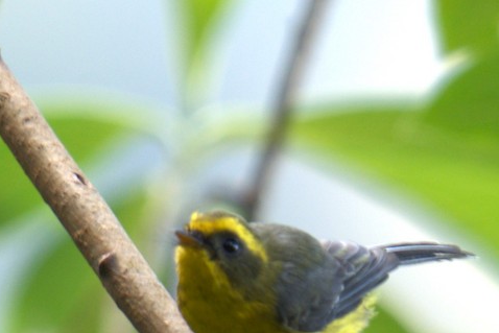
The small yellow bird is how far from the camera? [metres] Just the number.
0.532
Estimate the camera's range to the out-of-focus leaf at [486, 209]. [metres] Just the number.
0.598
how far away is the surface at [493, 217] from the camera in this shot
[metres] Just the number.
0.598
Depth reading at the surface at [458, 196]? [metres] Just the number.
0.599
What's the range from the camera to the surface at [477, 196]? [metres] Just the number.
0.599
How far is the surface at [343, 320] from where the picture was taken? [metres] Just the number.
0.547
